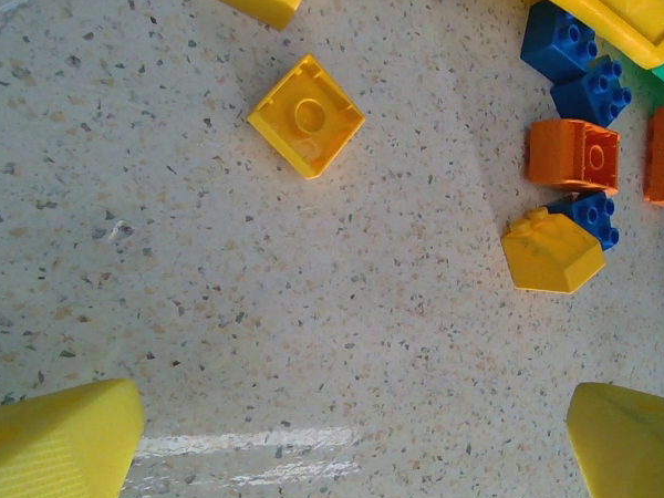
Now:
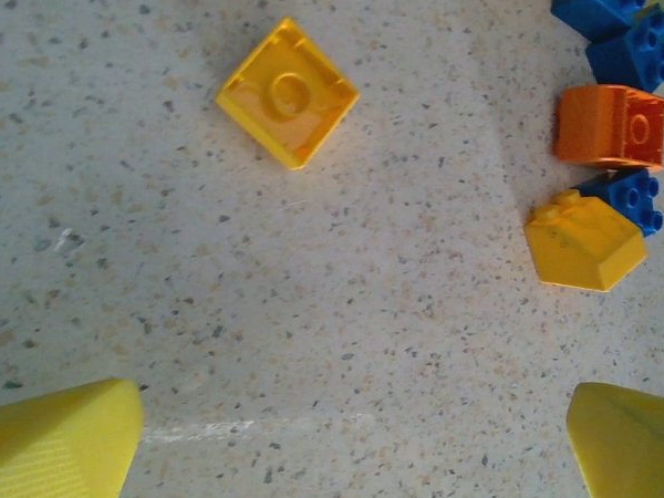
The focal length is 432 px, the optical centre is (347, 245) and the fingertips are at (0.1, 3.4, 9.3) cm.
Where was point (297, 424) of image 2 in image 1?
[305, 404]
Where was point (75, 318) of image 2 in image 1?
[122, 298]
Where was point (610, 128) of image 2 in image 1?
[571, 156]
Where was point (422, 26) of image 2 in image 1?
[415, 65]
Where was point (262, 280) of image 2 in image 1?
[279, 273]
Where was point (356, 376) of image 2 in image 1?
[357, 364]
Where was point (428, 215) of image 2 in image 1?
[419, 224]
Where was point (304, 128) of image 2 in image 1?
[319, 145]
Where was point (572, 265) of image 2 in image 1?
[542, 271]
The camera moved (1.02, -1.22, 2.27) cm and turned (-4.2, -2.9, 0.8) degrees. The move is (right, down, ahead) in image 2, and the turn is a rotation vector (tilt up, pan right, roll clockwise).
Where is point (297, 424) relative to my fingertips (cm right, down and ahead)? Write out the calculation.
Same point in image 1: (305, 404)
Lens distortion: small
Corrected for the turn = (305, 404) rotated by (4.2, 2.9, -0.8) degrees = (330, 369)
Shift in y = 369 - 424 = -55 px
Pixels from centre = 369 - 245 = 124 px
Depth = (focal length * move down - pixels from centre * move ahead) / shift = (432 * (-1.22) - 124 * 2.27) / (-55) = (-527.04 - 281.48) / (-55) = -808.52 / (-55) = 14.7 cm
Right of the camera = (x - centre x) * depth / focal length = (297 - 347) * 14.7 / 432 = -1.7 cm
Down from the camera = (y - centre y) * depth / focal length = (424 - 245) * 14.7 / 432 = 6.1 cm
Offset = (right, down, depth) - fingertips = (-1.7, 6.1, 14.7) - (0.1, 3.4, 9.3) = (-1.8, 2.7, 5.4) cm
Between the fingers? no
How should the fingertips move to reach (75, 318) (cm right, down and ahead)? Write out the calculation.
Same point in image 1: (122, 298)
Lens distortion: small
Corrected for the turn = (122, 298) rotated by (4.2, 2.9, -0.8) degrees = (151, 268)
Shift in x = 151 - 75 = 76 px
Pixels from centre = 151 - 347 = -196 px
Depth = (focal length * move right - pixels from centre * move ahead) / shift = (432 * 1.02 - (-196) * 2.27) / 76 = (440.64 - (-444.92)) / 76 = 885.56 / 76 = 11.7 cm
Right of the camera = (x - centre x) * depth / focal length = (75 - 347) * 11.7 / 432 = -7.4 cm
Down from the camera = (y - centre y) * depth / focal length = (318 - 245) * 11.7 / 432 = 2.0 cm
Offset = (right, down, depth) - fingertips = (-7.4, 2.0, 11.7) - (0.1, 3.4, 9.3) = (-7.5, -1.4, 2.4) cm
Between the fingers? no
